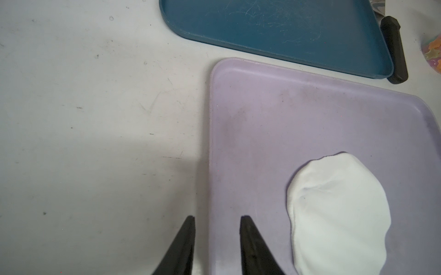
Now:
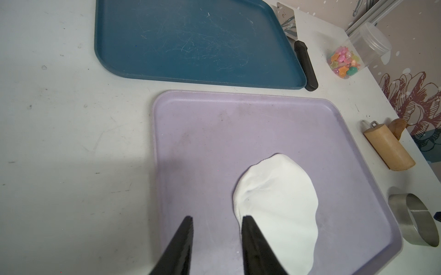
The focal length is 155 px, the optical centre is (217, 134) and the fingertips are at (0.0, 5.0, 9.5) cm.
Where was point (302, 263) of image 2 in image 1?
out of view
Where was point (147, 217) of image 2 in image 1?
[195, 190]
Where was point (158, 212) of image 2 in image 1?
[208, 188]
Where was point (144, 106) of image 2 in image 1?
[201, 72]
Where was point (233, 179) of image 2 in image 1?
[289, 171]
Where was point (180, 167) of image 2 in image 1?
[233, 145]
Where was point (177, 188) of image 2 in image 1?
[228, 167]
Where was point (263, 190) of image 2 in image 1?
[323, 191]
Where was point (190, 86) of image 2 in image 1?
[253, 57]
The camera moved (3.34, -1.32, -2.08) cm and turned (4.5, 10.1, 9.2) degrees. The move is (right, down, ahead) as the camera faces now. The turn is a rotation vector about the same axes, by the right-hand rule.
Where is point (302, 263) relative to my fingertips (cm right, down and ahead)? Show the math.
Match in image 1: out of view, so can't triangulate
Depth by eye ≈ 18.4 cm
Right of the camera ≈ 10.1 cm
Down from the camera ≈ 14.4 cm
Offset = (right, down, depth) − fingertips = (10.1, 14.4, 18.4) − (0.0, 5.0, 9.5) = (10.1, 9.4, 8.9) cm
Would closing now pinch that exact spot? no
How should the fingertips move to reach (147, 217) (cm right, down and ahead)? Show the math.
Match in image 1: (195, 190)
Lens distortion: small
Corrected for the turn = (195, 190) rotated by (-4.5, -10.1, -9.2) degrees = (176, 212)
Disparity in x = 176 − 147 = 29 px
Pixels from centre = 176 − 217 = -41 px
Depth = (focal length × move right − pixels from centre × move ahead) ÷ disparity = (155 × 3.34 − (-41) × (-2.08)) ÷ 29 = (517.7 − 85.28) ÷ 29 = 432.42 ÷ 29 = 14.9 cm
Right of the camera ≈ -6.8 cm
Down from the camera ≈ 7.5 cm
Offset = (right, down, depth) − fingertips = (-6.8, 7.5, 14.9) − (0.0, 5.0, 9.5) = (-6.8, 2.5, 5.4) cm
Would closing now pinch that exact spot? no
